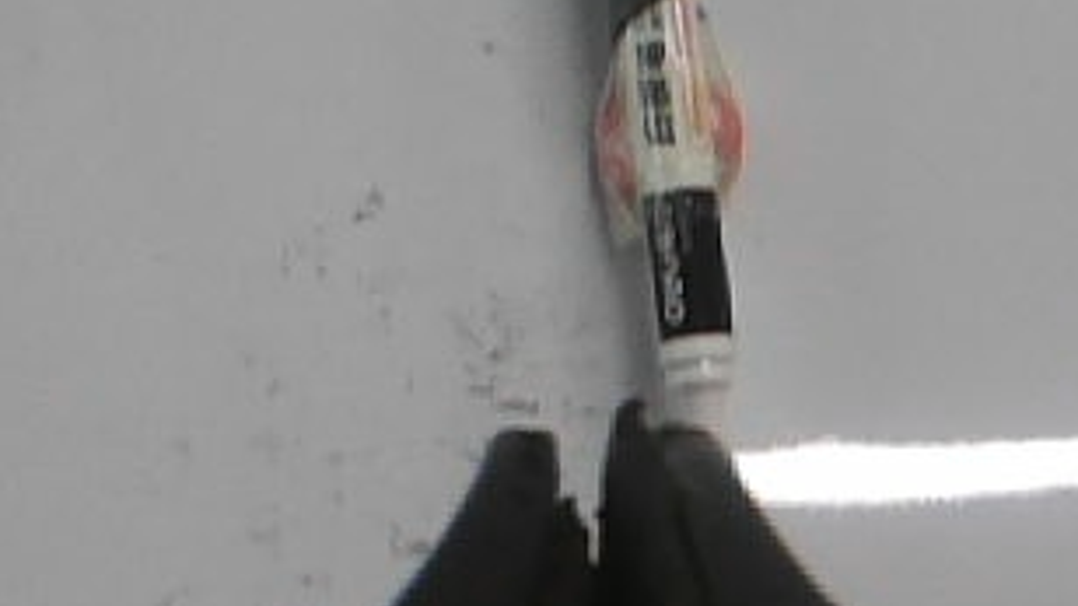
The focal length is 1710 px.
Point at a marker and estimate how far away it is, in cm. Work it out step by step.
Location: (666, 124)
Edge pixels: (598, 115), (741, 109)
Apparent span = √((741 - 598)² + (115 - 109)²) = 143 px
Real span ≈ 2.9 cm
Depth = focal length · real span / apparent span = 1710 · 2.9 / 143 = 34.7 cm
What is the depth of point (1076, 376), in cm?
34.1
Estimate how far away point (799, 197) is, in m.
0.350
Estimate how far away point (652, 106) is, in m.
0.326
